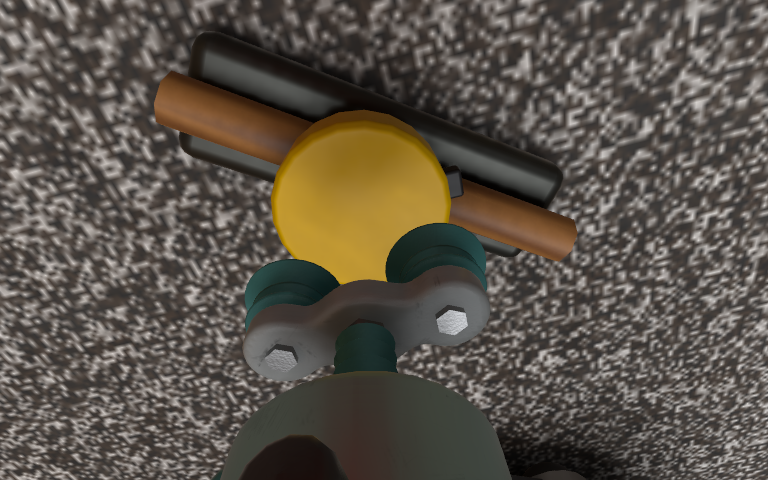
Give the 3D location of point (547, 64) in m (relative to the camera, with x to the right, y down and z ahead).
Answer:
(0.111, -0.119, 0.272)

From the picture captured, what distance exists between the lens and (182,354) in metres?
0.376

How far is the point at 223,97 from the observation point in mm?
222

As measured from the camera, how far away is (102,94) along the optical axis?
10.50 inches

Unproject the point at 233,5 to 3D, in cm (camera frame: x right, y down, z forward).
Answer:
(-9.2, -14.4, 24.7)

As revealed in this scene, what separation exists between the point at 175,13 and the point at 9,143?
0.153 metres

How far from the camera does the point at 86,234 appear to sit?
31.4 cm

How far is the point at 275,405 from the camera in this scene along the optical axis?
0.214 ft

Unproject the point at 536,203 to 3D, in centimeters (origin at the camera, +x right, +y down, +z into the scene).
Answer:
(10.9, -2.6, 28.8)

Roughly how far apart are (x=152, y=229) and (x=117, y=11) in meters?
0.149

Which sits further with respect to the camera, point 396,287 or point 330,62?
point 330,62

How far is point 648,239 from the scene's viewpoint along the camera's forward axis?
34.3 centimetres

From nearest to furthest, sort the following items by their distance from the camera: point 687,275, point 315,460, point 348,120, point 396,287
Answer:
point 315,460 → point 396,287 → point 348,120 → point 687,275

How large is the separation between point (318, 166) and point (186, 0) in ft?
0.486

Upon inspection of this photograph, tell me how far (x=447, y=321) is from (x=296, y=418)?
0.183ft

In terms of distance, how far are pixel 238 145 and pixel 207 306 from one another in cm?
18.2

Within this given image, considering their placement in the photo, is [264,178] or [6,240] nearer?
[264,178]

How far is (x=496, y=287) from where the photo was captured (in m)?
0.358

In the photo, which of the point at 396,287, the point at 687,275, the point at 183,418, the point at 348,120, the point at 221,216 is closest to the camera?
the point at 396,287

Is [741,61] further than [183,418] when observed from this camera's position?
No

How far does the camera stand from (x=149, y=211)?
0.307 meters

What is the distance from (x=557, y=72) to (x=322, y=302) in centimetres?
25.0

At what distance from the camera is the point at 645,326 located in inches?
15.34
